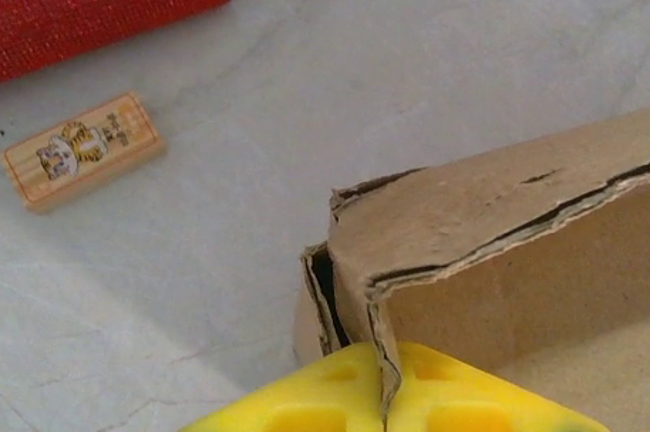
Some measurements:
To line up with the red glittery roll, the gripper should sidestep left.
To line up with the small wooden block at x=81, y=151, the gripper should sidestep left.
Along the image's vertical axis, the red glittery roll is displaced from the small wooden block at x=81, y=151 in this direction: up.
